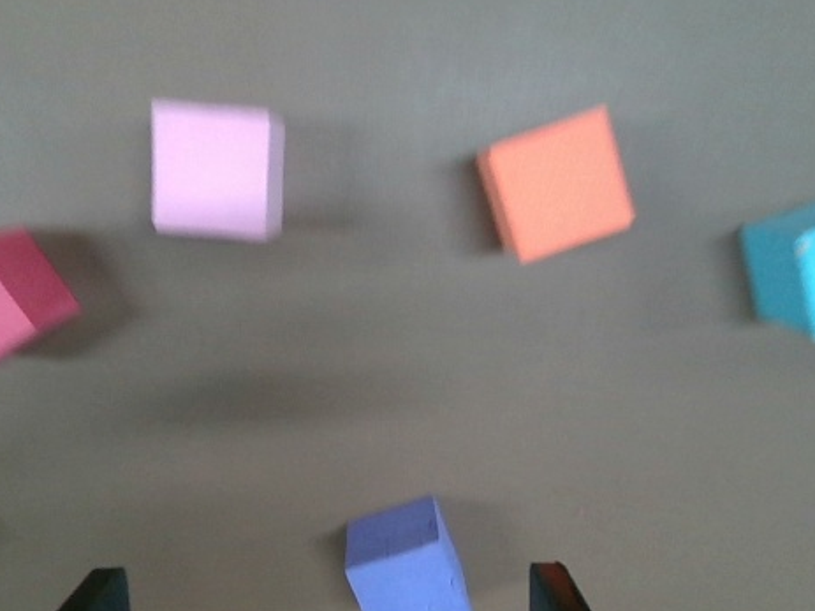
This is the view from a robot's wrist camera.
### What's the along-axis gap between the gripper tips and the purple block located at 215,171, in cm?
It's 19.5 centimeters.

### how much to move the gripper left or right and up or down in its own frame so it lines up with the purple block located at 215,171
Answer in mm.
To line the gripper up with the purple block located at 215,171 in its own frame, it should move 68 millimeters left and 115 millimeters up.

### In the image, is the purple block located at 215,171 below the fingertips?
No.

